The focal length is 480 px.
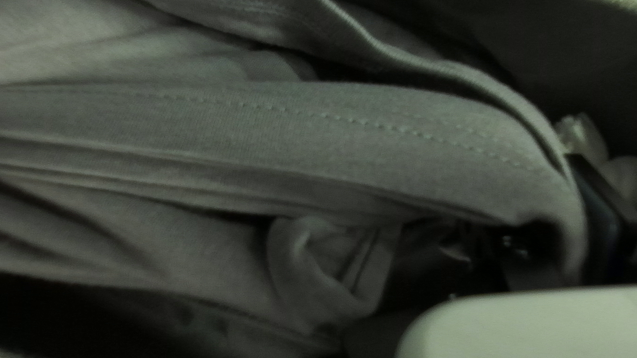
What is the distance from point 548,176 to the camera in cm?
10.8

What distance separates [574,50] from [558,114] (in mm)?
32

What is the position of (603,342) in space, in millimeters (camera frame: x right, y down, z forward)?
(41, 24, 67)

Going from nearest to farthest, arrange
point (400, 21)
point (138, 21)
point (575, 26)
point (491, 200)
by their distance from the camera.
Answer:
point (491, 200)
point (138, 21)
point (575, 26)
point (400, 21)

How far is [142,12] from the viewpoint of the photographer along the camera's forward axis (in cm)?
12.9

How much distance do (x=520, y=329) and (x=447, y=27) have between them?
0.18m

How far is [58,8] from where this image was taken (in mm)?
122

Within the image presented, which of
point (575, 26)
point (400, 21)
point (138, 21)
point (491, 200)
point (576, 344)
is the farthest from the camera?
point (400, 21)

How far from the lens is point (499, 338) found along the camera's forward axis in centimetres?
6.9

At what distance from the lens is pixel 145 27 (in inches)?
5.11

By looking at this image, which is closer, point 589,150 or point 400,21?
point 589,150

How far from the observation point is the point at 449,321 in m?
0.07

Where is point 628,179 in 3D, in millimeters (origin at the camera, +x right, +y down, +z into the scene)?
(118, 0, 178)

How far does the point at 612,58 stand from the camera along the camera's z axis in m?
0.19

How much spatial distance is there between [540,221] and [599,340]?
5.0cm

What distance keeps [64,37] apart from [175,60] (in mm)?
27

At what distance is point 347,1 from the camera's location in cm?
23.8

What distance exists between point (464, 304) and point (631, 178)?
14.1cm

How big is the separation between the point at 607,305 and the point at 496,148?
4.2 cm

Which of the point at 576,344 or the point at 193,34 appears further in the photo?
the point at 193,34

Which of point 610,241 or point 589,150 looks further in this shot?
point 589,150

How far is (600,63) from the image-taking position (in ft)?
0.63

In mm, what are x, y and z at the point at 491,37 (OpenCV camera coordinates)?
(79, -64, 217)
